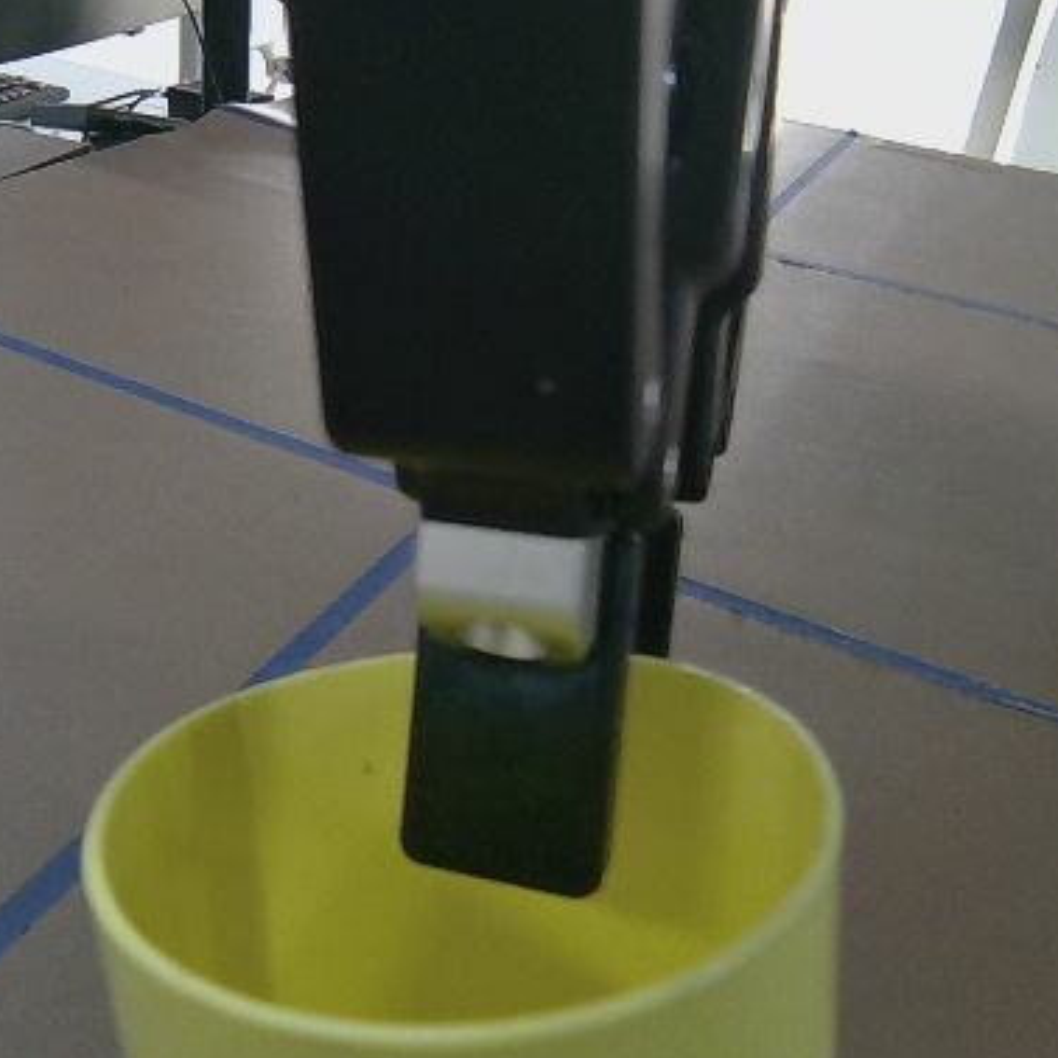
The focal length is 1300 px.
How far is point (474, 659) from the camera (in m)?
0.15
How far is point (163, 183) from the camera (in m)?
0.82
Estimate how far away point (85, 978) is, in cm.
30.0
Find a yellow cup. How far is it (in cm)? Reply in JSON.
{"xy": [281, 953], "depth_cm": 15.7}
